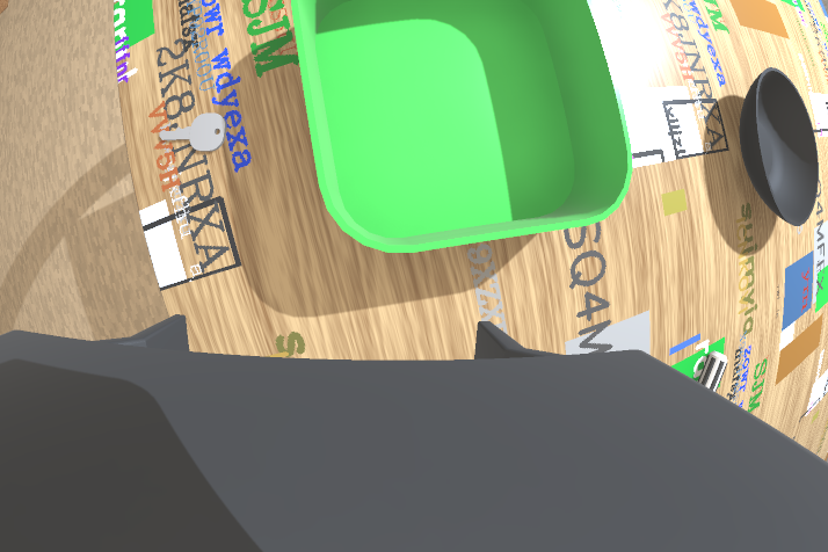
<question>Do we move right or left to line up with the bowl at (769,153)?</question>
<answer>Right.</answer>
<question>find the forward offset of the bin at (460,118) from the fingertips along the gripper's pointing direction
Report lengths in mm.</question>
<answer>Approximately 88 mm.</answer>
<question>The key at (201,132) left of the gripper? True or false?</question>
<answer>True.</answer>
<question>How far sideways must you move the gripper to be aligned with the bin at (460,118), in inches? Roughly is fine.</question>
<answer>Right: 3 in.</answer>
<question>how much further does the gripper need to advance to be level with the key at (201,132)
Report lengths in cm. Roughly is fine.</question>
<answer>Approximately 9 cm.</answer>
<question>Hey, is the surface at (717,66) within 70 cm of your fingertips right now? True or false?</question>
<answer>True.</answer>
